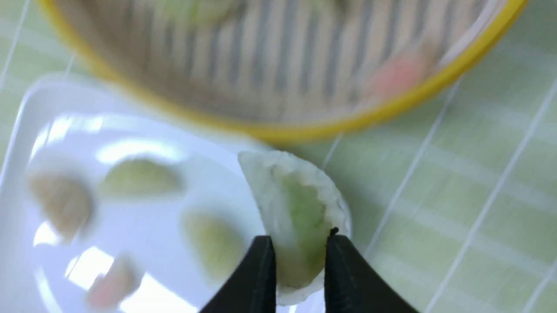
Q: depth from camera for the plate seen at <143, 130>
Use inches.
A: 9.6 in
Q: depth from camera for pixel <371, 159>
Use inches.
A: 9.2 in
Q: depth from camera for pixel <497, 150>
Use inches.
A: 8.7 in
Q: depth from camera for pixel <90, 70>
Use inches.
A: 10.3 in
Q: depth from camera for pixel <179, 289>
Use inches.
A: 10.3 in
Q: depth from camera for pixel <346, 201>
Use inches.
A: 9.4 in
